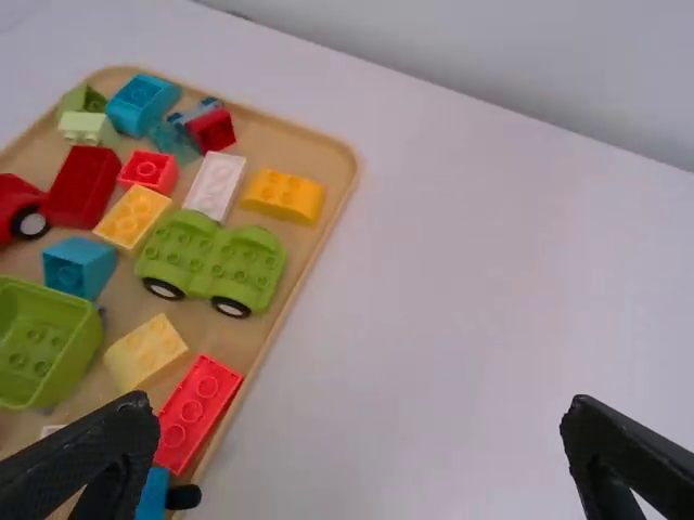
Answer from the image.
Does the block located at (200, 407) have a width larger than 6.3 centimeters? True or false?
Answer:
False.
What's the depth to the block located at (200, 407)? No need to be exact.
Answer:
26 centimeters.
